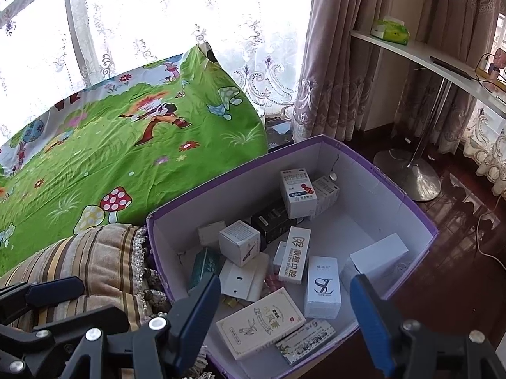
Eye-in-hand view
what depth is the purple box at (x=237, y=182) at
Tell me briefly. The depth of the purple box at (x=237, y=182) is 335 mm.
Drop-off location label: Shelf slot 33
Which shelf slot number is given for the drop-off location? The drop-off location is shelf slot 33.
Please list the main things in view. Small cartons, an open bin, cartoon-print fabric, a striped cushion, curtains, a table and gripper fingers.
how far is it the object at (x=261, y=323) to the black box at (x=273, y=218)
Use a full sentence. The actual distance between the object at (x=261, y=323) and the black box at (x=273, y=218) is close to 162 mm.
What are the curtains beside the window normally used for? They are normally used to block light and provide privacy.
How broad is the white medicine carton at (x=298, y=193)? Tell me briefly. The white medicine carton at (x=298, y=193) measures 47 mm across.
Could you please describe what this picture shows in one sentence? A robotic gripper is positioned near an open purple-edged bin holding various small cartons, with a colourful cartoon-print fabric, curtains and a table in the surrounding room.
